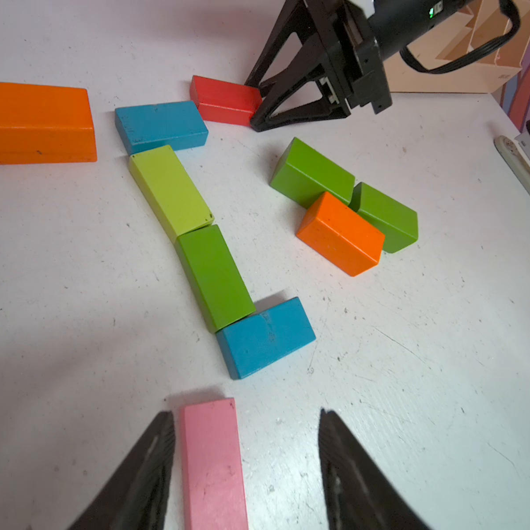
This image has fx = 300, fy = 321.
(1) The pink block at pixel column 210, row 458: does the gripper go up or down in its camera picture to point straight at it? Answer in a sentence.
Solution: In the camera picture, the vertical way to aim at the pink block at pixel column 210, row 458 is down.
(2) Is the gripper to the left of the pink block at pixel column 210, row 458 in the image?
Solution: no
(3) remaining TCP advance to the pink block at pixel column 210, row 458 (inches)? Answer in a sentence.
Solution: For the fingertips to be even with the pink block at pixel column 210, row 458, the arm must advance 1.1 inches.
